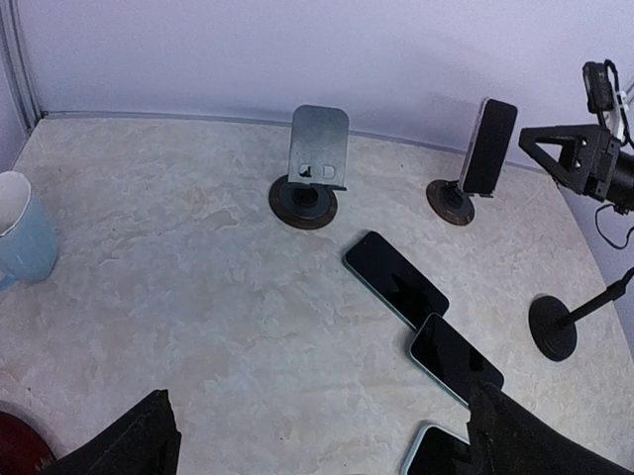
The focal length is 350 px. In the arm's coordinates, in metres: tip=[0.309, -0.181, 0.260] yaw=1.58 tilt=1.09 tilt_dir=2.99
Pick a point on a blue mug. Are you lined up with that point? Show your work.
Blue mug: pixel (27, 237)
Going straight down, the gripper lands at: (245, 439)
Gap right in the image ≈ -0.235 m
Gap up in the image ≈ 0.136 m
Image right, in the arm's axes = (cos(yaw), sin(yaw)) = (cos(1.58), sin(1.58)) = (-0.009, 1.000)
Image up, in the arm's axes = (-sin(yaw), cos(yaw)) = (-1.000, -0.009)
Move = gap right × image right + gap up × image up = -0.235 × (-0.009, 1.000) + 0.136 × (-1.000, -0.009) = (-0.134, -0.236) m
Target = tip + move = (0.309, -0.181) + (-0.134, -0.236) = (0.175, -0.417) m
Distance to move = √((-0.134)² + (-0.236)²) = 0.271 m
Lined up (within 0.02 m)? 0.271 ≥ 0.02, so no
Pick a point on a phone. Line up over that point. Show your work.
Phone: pixel (372, 259)
Going straight down, the gripper lands at: (245, 439)
Gap right in the image ≈ 0.142 m
Gap up in the image ≈ 0.218 m
Image right, in the arm's axes = (cos(yaw), sin(yaw)) = (cos(1.58), sin(1.58)) = (-0.009, 1.000)
Image up, in the arm's axes = (-sin(yaw), cos(yaw)) = (-1.000, -0.009)
Move = gap right × image right + gap up × image up = 0.142 × (-0.009, 1.000) + 0.218 × (-1.000, -0.009) = (-0.219, 0.140) m
Target = tip + move = (0.309, -0.181) + (-0.219, 0.140) = (0.090, -0.041) m
Distance to move = √((-0.219)² + 0.140²) = 0.260 m
Lined up to begin with (within 0.02 m)? 0.260 ≥ 0.02, so no
